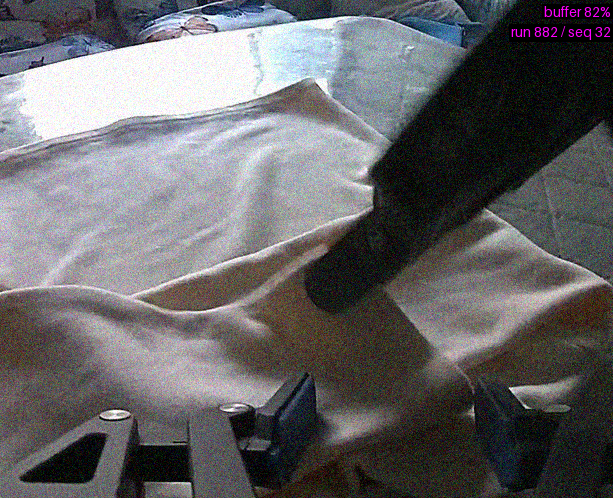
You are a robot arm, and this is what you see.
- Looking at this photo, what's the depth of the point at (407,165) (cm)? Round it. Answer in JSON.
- {"value_cm": 10}
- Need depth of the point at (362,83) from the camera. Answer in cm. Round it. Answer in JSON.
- {"value_cm": 47}
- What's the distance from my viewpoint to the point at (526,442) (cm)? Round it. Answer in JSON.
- {"value_cm": 9}
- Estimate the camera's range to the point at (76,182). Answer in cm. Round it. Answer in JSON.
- {"value_cm": 31}
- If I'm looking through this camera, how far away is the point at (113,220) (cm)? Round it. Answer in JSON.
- {"value_cm": 28}
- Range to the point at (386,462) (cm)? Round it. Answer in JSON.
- {"value_cm": 15}
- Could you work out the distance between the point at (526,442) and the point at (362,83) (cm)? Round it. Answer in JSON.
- {"value_cm": 43}
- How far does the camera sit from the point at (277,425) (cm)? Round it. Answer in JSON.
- {"value_cm": 11}
